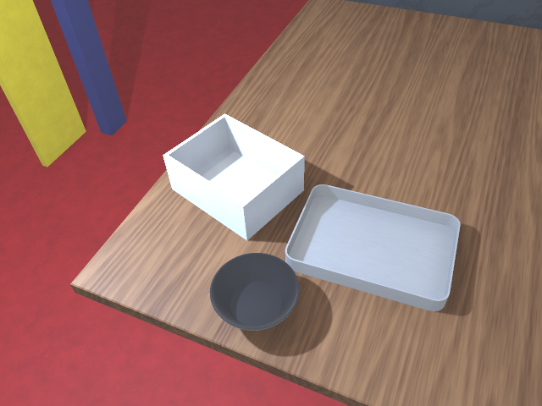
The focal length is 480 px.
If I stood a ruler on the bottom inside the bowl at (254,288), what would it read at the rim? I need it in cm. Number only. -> 4.0
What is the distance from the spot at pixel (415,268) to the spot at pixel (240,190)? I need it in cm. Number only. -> 34.7
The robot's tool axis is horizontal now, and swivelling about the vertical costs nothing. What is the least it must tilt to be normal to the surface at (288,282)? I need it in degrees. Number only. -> 32
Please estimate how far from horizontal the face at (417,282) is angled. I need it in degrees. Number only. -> 0
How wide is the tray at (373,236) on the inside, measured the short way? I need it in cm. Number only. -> 17.6
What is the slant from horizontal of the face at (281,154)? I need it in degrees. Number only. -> 90
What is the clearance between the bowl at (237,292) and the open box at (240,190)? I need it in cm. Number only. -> 6.5
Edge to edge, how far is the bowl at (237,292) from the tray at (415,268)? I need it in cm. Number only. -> 2.5
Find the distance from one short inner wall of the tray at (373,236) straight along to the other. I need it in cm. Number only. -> 25.5
